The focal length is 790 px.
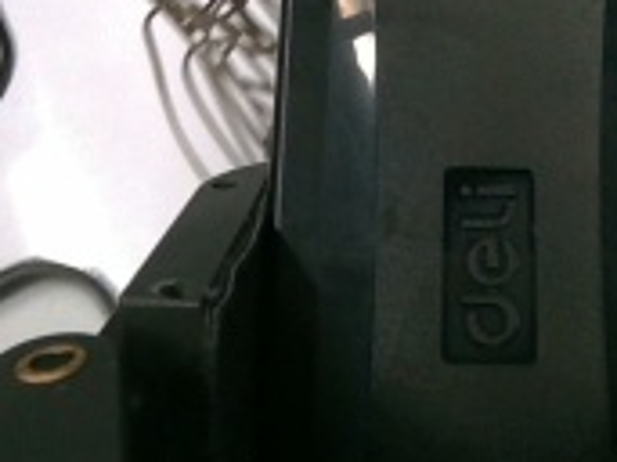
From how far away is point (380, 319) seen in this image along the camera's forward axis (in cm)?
7.5

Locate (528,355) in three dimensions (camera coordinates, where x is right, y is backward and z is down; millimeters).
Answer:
(20, -72, 11)

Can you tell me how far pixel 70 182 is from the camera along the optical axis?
0.178m

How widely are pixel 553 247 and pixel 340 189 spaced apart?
21mm

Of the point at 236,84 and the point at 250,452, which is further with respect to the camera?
the point at 236,84

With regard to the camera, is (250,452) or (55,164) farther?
(55,164)

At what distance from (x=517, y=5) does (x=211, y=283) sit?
0.135ft

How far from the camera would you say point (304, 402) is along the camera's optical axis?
75mm

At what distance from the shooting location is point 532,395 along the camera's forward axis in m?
0.071

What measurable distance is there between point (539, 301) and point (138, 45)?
13.8cm

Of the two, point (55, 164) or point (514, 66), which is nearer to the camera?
point (514, 66)

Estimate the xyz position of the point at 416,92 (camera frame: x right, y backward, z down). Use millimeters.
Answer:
(11, -77, -14)

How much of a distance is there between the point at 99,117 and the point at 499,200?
0.418 feet

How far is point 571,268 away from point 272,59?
0.117 metres

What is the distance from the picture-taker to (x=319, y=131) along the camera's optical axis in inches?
3.11

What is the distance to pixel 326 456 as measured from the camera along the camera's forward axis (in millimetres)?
74

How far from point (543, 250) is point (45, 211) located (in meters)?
0.130

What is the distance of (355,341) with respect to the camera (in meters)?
0.075

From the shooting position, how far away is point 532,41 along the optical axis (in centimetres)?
7.6

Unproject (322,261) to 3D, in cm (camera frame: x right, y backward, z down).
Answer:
(0.2, -7.7, 0.3)

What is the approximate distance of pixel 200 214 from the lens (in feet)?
0.268
